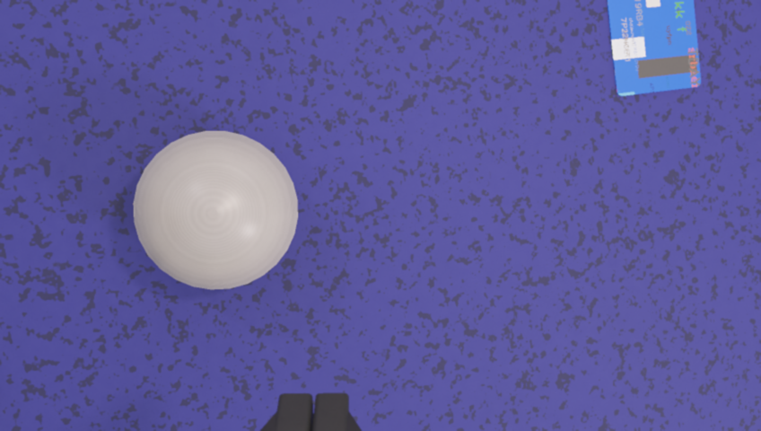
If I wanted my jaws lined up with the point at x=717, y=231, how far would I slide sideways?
21.9 centimetres right.

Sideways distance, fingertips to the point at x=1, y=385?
15.3 centimetres left.

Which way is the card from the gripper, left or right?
Right.

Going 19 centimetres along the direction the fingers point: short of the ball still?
No.

